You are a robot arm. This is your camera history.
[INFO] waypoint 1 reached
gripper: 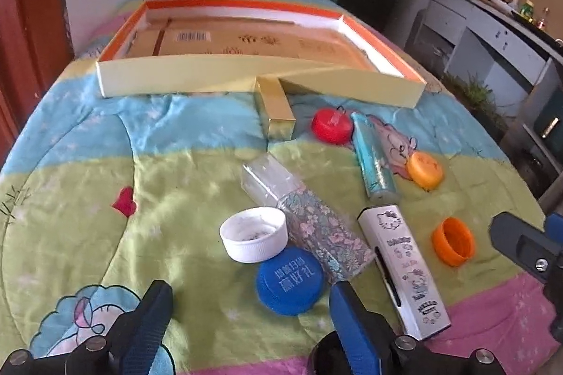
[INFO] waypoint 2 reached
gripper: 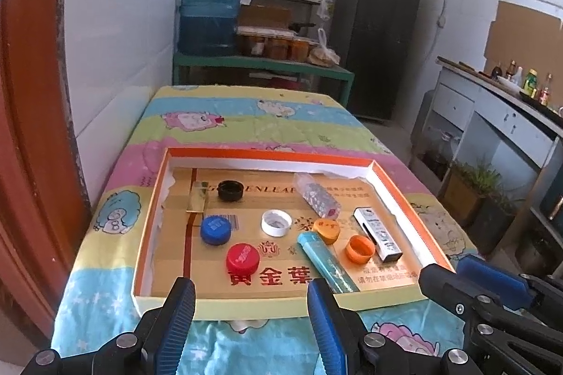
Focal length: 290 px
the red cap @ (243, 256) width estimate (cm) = 3
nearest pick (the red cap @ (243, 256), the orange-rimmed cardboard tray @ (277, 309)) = orange-rimmed cardboard tray
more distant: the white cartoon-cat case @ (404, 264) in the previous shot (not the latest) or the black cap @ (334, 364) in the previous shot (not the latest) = white cartoon-cat case
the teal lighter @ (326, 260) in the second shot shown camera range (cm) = 26
